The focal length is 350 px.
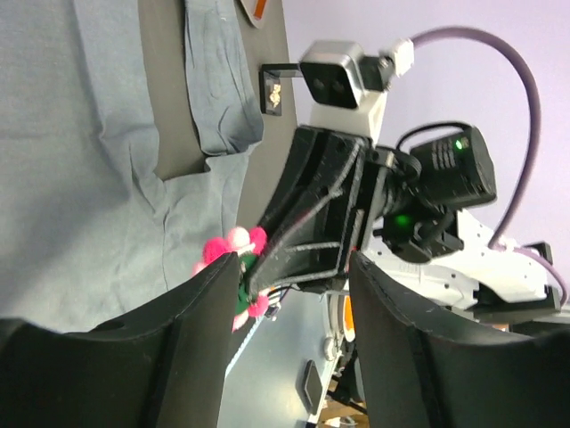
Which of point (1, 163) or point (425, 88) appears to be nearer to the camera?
point (1, 163)

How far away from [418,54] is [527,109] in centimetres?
22.1

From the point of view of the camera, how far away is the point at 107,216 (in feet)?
0.927

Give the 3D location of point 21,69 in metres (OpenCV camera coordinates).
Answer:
(-0.188, -0.102, 0.241)

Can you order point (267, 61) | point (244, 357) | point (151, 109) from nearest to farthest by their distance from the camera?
point (151, 109), point (244, 357), point (267, 61)

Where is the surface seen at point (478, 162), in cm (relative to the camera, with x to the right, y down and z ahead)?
(14.5, -4.0, 26.4)

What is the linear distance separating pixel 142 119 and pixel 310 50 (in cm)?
18.8

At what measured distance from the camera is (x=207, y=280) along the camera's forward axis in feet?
0.357

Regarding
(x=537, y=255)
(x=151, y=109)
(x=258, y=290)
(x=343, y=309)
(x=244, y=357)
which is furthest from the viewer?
(x=343, y=309)

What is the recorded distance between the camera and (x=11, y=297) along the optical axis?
22.4 centimetres

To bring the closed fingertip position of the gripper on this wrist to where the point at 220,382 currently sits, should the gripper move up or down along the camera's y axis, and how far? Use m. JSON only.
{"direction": "down", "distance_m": 0.033}

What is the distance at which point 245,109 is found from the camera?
52.5 centimetres

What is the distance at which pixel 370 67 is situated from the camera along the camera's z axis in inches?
9.10

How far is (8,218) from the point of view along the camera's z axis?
0.235m

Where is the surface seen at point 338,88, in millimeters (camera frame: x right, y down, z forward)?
(34, -88, 242)

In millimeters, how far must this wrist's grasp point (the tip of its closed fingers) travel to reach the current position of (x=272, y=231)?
83

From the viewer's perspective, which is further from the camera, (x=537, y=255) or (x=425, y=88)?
(x=425, y=88)

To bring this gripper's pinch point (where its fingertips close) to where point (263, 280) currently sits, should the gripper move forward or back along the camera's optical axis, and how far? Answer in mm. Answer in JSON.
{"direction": "forward", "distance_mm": 69}

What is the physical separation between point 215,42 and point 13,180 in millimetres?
306

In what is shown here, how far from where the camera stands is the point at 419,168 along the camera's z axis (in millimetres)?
286

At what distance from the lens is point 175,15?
39.2 centimetres

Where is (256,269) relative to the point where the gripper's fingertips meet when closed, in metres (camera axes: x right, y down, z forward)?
(-0.021, 0.014, 0.063)

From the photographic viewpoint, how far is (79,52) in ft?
0.915

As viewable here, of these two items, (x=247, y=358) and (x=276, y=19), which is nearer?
(x=247, y=358)

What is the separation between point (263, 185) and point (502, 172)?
471 mm

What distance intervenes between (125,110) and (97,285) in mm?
161

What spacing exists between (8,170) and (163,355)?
24.7cm
